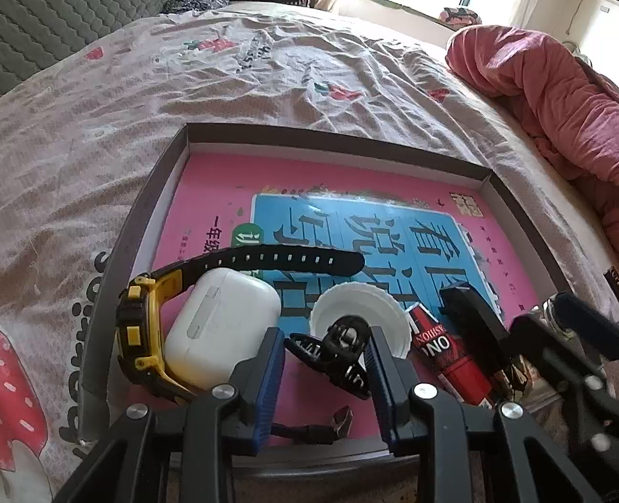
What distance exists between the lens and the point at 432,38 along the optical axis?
6.911 feet

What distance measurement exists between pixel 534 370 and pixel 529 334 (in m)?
0.06

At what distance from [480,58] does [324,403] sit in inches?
39.24

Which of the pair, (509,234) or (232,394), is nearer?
(232,394)

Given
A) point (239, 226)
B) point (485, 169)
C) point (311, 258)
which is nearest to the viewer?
point (311, 258)

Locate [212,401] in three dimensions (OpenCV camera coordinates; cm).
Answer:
(-2.8, 4.3, 7.3)

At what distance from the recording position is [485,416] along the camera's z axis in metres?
0.07

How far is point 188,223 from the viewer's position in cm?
17.9

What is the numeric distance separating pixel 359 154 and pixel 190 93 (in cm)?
21.8

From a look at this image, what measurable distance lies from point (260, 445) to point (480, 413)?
6.4 centimetres

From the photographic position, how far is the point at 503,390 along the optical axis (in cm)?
12.4

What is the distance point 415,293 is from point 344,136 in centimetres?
14.2

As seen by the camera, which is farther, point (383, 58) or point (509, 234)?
point (383, 58)

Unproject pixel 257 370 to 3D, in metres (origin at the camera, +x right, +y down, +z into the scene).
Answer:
(-0.018, 0.039, 0.091)

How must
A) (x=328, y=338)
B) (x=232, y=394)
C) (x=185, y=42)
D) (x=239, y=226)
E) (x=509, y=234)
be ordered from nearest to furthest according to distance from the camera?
(x=232, y=394) < (x=328, y=338) < (x=239, y=226) < (x=509, y=234) < (x=185, y=42)

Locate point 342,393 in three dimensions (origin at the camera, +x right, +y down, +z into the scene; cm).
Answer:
(1.5, 6.8, 12.8)

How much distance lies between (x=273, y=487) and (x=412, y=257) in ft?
0.54

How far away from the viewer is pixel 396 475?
0.11 metres

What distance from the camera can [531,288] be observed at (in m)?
0.20

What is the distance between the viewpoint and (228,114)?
11.13 inches

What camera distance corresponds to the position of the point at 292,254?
6.16 inches

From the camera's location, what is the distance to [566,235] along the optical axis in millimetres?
256

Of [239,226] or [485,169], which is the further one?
[485,169]
